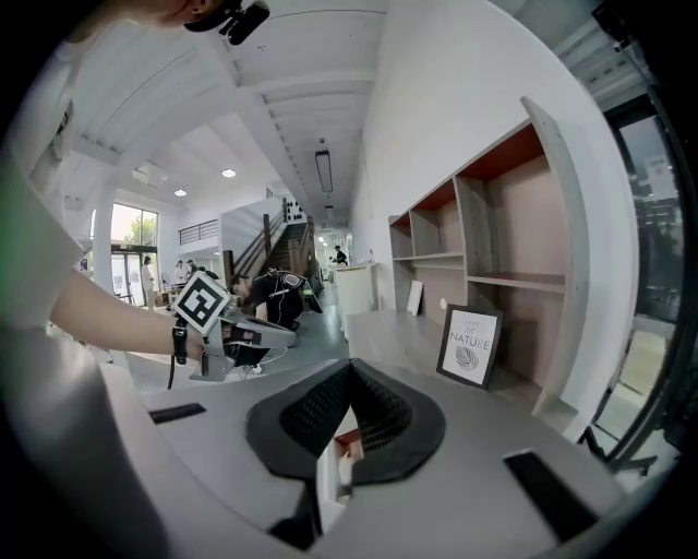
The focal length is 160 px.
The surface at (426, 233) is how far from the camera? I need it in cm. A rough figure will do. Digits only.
67
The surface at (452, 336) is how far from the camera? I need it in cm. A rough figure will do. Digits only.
40
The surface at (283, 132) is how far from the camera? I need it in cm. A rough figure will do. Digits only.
166
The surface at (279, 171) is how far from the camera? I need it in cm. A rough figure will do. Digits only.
227
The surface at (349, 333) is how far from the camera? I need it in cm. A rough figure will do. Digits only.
80
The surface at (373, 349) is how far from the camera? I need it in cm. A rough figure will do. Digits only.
61
